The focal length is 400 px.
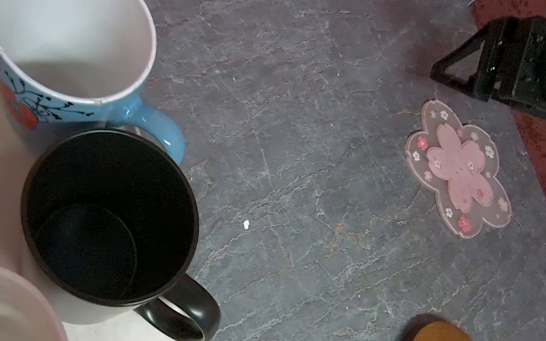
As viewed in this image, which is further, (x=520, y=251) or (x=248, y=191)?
(x=520, y=251)

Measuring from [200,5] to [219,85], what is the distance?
0.080m

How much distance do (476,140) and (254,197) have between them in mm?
335

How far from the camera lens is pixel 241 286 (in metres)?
0.305

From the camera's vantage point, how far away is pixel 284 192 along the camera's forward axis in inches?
14.28

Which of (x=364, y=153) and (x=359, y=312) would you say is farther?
(x=364, y=153)

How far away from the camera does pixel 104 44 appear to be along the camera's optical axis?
232mm

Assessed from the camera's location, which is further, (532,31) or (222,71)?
(532,31)

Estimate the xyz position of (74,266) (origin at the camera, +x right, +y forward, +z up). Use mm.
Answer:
(-126, 231, -57)

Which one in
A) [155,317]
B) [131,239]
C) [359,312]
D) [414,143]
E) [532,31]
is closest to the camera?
[155,317]

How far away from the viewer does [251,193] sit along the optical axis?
343 mm

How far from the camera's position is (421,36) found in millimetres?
580

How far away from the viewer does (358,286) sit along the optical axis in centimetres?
37.2

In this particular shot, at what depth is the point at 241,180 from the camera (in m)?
0.341

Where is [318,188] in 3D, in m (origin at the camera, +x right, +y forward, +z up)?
(0.037, 0.388, -0.017)

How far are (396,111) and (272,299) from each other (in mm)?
268

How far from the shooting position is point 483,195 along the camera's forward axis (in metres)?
0.527

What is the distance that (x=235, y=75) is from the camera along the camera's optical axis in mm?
380

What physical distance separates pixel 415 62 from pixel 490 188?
0.164m

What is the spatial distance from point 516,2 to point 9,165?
718mm

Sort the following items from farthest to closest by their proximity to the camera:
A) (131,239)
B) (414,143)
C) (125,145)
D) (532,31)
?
1. (414,143)
2. (532,31)
3. (131,239)
4. (125,145)

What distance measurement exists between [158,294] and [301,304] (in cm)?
18.7

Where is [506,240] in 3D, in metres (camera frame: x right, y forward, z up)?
(0.253, 0.520, -0.078)
